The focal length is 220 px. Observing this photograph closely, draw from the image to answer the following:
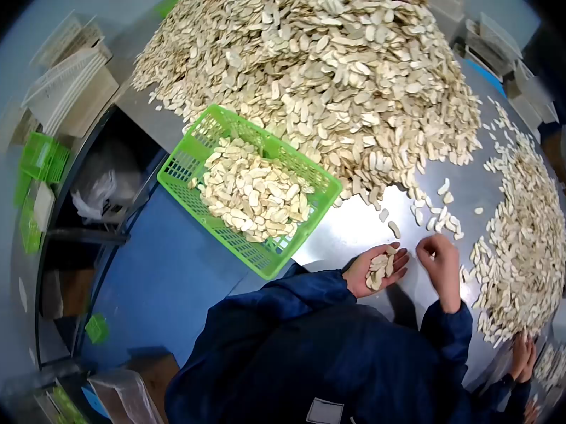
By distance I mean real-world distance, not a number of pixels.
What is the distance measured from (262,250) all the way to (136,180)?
1.248m

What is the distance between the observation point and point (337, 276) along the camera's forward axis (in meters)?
0.378

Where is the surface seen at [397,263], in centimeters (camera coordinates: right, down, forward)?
(22.6, 9.9, 37.7)

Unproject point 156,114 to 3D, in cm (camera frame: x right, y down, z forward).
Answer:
(-40.6, -32.3, 56.9)

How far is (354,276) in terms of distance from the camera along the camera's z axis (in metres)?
0.377

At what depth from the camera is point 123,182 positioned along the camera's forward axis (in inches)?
42.24

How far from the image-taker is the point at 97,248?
112.0 cm

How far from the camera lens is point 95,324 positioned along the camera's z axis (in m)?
1.163

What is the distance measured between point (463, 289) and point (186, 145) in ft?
2.475

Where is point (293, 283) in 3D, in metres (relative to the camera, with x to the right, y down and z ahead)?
(0.019, 0.129, 0.378)

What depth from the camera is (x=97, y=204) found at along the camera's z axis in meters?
0.855

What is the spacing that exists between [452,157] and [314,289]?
50.3 centimetres

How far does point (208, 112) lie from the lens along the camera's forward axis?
0.441 m

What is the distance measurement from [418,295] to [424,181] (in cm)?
27.1

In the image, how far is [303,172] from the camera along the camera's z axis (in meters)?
0.461

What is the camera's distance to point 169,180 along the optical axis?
0.437 m

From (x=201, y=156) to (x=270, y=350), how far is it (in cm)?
45.3

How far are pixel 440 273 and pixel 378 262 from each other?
127mm
